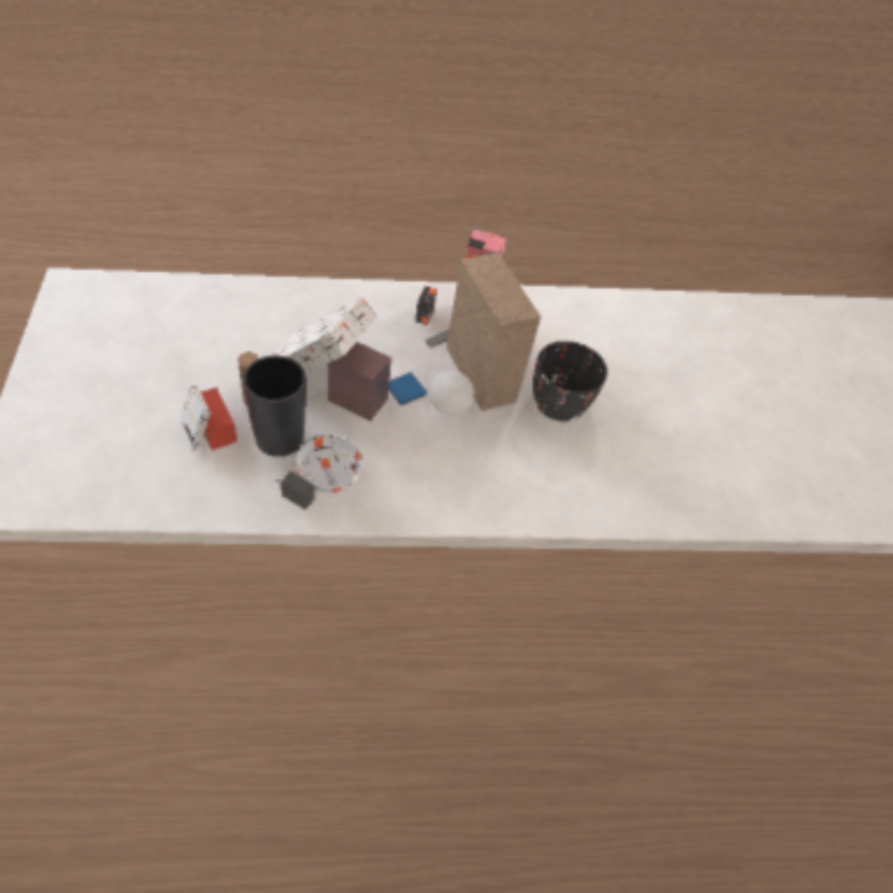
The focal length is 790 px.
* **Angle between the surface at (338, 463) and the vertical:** 89°
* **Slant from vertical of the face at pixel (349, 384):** 1°
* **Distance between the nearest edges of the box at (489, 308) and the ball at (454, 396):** 1.2 cm
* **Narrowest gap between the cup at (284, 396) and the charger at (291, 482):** 4.2 cm
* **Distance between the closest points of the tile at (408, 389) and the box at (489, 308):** 6.8 cm
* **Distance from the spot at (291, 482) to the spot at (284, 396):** 14.1 cm
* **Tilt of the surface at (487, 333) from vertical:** 1°
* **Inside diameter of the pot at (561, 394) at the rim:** 10.2 cm
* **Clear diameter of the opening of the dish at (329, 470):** 9.0 cm
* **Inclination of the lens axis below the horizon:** 52°
